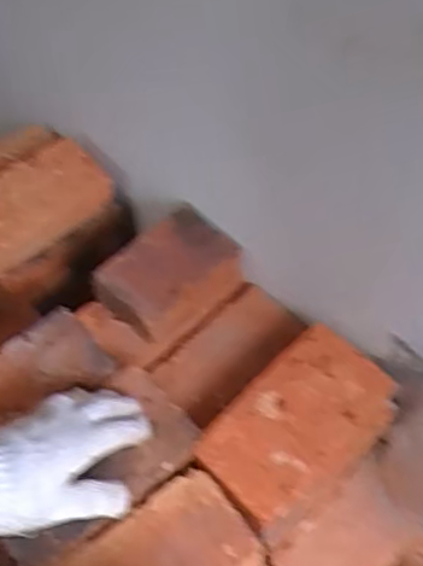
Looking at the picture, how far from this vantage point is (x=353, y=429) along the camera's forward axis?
26.36 inches

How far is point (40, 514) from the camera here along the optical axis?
52.9cm

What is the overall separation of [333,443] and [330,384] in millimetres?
58

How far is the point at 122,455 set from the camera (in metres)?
0.63

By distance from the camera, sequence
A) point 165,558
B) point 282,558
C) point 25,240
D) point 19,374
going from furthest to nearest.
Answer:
point 25,240 → point 282,558 → point 19,374 → point 165,558

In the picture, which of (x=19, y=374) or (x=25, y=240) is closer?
(x=19, y=374)

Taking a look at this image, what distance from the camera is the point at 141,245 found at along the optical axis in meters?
0.77

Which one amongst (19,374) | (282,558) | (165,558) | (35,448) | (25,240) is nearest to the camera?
(35,448)

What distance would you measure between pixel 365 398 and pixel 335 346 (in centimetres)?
6.0

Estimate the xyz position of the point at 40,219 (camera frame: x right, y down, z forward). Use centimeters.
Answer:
(-21.2, -7.9, 85.0)

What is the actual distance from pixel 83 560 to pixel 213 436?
0.511ft

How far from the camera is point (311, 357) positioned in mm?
704

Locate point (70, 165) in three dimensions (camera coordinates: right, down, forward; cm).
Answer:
(-18.2, -15.1, 88.2)

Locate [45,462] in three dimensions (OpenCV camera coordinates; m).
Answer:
(-0.127, 0.137, 0.534)

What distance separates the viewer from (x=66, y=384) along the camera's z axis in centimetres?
67.4

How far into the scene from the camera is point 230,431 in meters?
0.66

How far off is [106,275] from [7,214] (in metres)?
0.17

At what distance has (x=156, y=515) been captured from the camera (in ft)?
2.07

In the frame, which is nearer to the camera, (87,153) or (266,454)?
(266,454)

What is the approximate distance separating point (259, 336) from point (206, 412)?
0.384 ft

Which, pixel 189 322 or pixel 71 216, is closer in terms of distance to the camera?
pixel 189 322

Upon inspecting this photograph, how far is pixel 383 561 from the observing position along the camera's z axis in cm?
75.0

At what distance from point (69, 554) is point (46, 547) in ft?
0.07
